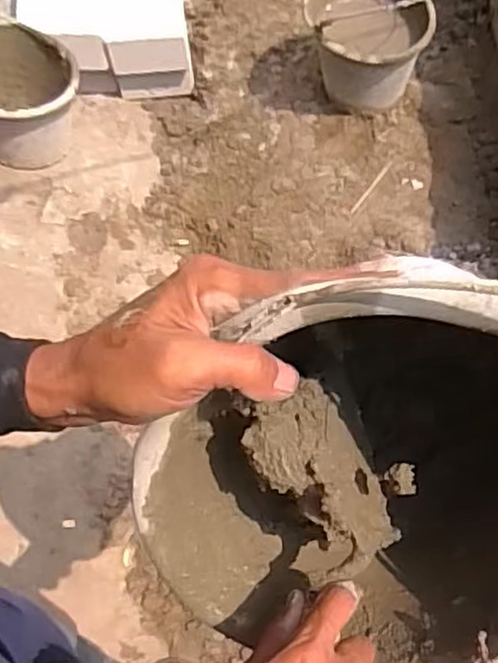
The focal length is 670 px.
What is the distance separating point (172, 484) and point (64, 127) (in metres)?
1.53

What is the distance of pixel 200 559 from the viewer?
0.45 m

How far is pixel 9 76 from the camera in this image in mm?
1655

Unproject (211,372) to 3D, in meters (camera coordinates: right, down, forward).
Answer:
(-0.015, 0.021, 0.310)

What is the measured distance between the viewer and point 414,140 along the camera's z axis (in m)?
1.55

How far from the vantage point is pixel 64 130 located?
1.78 metres

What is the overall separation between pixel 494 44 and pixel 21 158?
109.0cm

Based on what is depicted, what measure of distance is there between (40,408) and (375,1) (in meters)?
1.46

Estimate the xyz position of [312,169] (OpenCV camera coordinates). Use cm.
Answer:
(15.4, -35.0, 160.2)

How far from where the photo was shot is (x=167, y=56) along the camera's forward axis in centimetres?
170.5

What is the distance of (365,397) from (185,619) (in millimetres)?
909

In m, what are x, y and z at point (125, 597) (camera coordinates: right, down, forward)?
(-0.240, 0.526, 1.280)

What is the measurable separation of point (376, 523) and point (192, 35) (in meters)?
1.70

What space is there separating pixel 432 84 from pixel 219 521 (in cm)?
146.0

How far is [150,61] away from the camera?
1713 mm

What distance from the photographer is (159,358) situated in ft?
1.01

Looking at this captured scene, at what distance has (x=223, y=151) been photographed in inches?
67.31

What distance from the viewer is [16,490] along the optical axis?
136.7 centimetres
